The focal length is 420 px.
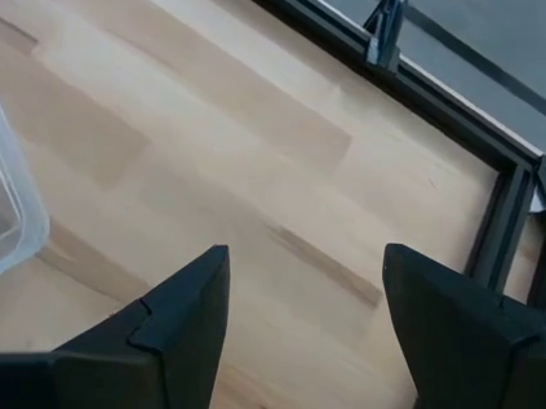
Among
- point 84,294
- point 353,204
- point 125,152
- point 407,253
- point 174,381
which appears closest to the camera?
point 174,381

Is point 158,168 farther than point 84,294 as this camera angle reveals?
Yes

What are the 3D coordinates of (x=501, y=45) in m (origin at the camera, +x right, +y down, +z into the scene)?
(0.953, -0.663, 1.724)

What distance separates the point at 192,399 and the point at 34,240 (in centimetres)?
20.1

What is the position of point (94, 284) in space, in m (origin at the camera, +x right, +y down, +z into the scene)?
(-0.099, 0.045, 0.236)

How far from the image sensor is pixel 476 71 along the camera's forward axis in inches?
64.74

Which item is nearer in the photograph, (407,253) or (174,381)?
(174,381)

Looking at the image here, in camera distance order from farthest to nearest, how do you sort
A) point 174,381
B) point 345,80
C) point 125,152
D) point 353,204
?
1. point 345,80
2. point 353,204
3. point 125,152
4. point 174,381

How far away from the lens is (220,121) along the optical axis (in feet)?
0.94

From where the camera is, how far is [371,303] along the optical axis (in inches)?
10.75

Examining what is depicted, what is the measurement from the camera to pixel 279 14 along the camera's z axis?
1.046 ft

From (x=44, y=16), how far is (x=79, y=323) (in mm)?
201

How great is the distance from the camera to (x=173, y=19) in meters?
0.30

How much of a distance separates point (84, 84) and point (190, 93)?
0.07 metres

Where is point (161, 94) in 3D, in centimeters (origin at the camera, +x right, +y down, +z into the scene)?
(-7.4, -7.3, 28.0)

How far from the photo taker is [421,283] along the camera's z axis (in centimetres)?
8.6

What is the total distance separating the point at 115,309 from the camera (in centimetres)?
23.5

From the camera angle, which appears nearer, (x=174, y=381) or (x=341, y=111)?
(x=174, y=381)

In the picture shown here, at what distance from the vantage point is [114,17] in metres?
0.29

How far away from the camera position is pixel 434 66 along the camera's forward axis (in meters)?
1.60

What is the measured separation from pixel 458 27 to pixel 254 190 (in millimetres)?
1766

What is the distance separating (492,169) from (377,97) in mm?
109
